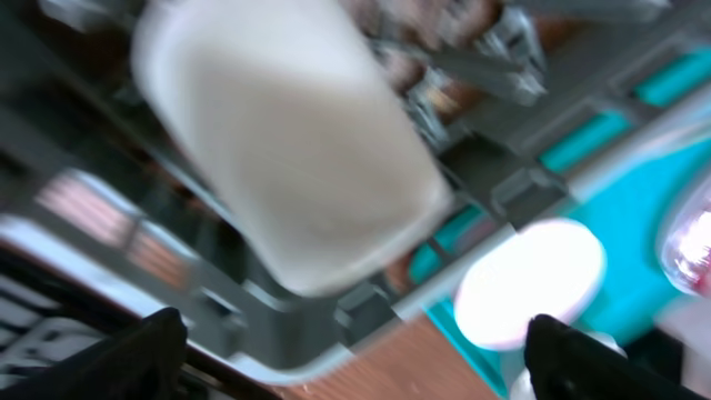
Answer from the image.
Seen from the camera, which is farther off, point [72, 361] or point [452, 79]? Point [452, 79]
Tell me the distance from the viewpoint to point [570, 273]. Answer in cm. A rough figure will do. 29 centimeters
Could you figure out which of point [601, 378] and point [216, 55] is farther away? Point [216, 55]
Which is farther from the spot the photo was taken from, point [529, 56] or point [399, 200]? Point [529, 56]
